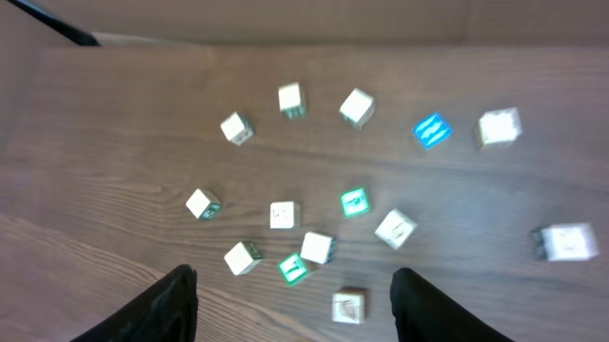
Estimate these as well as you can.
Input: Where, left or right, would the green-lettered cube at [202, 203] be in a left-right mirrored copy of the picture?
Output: Right.
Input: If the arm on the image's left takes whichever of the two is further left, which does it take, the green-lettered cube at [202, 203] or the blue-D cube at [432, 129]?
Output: The green-lettered cube.
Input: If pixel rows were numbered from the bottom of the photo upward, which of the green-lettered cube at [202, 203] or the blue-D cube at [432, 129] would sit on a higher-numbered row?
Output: The blue-D cube.
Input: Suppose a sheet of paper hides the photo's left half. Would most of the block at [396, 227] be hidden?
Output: No.
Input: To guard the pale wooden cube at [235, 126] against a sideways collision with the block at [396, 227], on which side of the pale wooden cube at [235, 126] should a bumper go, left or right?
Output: Right.
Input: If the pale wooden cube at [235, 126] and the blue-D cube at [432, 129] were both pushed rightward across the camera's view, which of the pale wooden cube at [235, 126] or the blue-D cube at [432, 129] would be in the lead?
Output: The blue-D cube.
